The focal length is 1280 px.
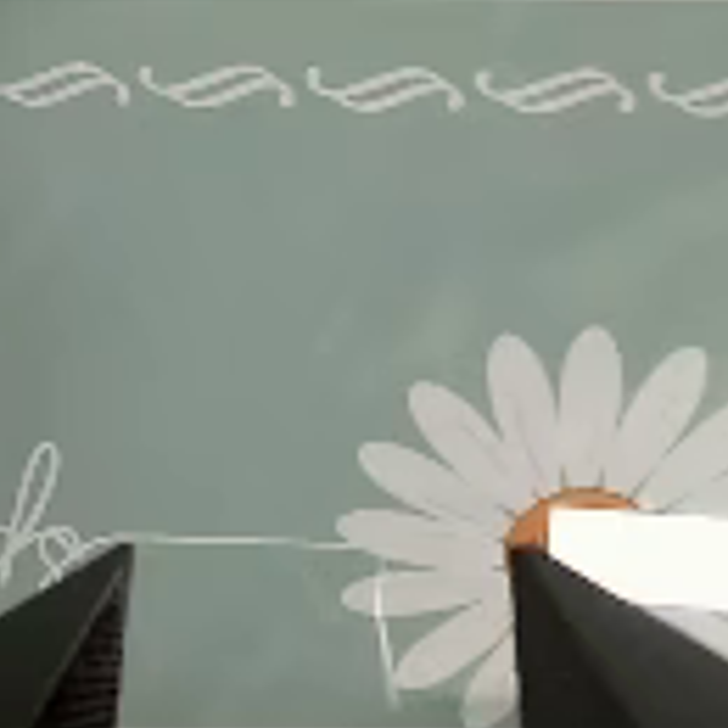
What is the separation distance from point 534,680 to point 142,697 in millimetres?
191

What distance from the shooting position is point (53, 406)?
30.7 cm

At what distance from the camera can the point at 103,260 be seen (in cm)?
28.9

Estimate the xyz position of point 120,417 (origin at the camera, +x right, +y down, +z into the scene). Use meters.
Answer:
(-0.059, 0.013, 0.308)

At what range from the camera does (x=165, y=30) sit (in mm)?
265

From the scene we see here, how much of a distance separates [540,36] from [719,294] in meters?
0.071

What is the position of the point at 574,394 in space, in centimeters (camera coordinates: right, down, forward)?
(4.8, 0.7, 29.9)

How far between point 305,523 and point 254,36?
0.121 m

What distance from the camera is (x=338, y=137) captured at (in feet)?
0.900

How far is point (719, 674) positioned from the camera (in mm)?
147

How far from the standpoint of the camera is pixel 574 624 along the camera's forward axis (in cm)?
16.4

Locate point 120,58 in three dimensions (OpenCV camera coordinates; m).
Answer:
(-0.052, -0.065, 0.269)

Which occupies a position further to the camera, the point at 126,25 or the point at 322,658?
the point at 322,658

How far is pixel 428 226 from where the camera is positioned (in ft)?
0.927

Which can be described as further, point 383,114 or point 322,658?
point 322,658

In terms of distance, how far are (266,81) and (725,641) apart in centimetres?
18.0

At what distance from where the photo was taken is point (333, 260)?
287 mm

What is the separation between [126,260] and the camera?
0.289 metres

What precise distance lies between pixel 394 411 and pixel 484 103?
0.251 feet

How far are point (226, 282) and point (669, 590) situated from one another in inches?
5.26
